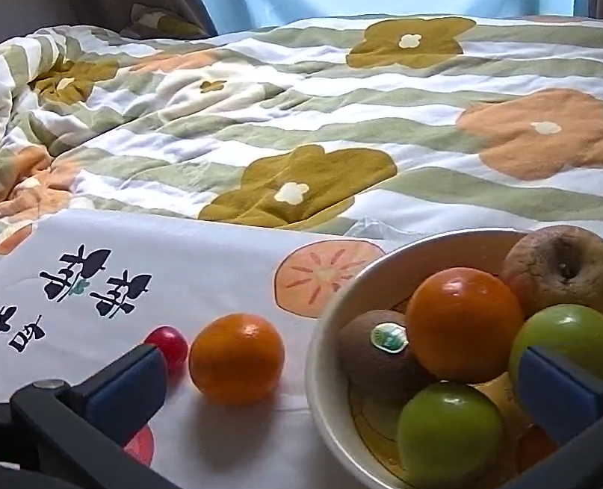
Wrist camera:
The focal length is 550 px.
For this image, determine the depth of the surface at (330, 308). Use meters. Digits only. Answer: 0.329
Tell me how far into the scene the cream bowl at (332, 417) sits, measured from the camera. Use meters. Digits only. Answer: 0.277
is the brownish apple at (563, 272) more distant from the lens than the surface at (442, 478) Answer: Yes
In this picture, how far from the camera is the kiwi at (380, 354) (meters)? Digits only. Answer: 0.287
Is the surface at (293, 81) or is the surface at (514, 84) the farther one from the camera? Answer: surface at (293, 81)
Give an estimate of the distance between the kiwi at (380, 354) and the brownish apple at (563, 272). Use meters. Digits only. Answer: 0.107
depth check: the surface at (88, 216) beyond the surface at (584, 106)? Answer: No
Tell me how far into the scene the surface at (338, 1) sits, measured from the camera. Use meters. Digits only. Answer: 1.582
